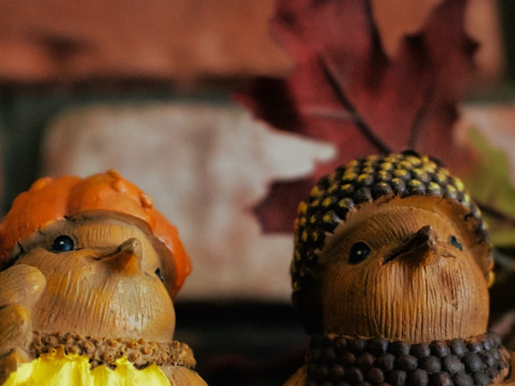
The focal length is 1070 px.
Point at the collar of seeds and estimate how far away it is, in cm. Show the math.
Pixel: (115, 349)
Edges: (32, 341), (194, 357)
Apparent size = √((194 − 32)² + (357 − 341)²) = 163 px
Real size ≈ 3.5 cm
Depth = focal length × real size / apparent size = 1070 × 3.5 / 163 = 23.0 cm
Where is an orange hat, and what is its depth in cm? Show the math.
Pixel: (76, 202)
Edges: (6, 215), (175, 226)
Apparent size = √((175 − 6)² + (226 − 215)²) = 169 px
Real size ≈ 3.9 cm
Depth = focal length × real size / apparent size = 1070 × 3.9 / 169 = 24.7 cm
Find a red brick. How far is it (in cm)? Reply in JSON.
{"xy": [256, 155], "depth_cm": 36.4}
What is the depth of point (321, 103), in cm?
28.7
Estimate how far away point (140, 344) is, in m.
0.232
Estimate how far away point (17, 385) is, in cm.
22.0
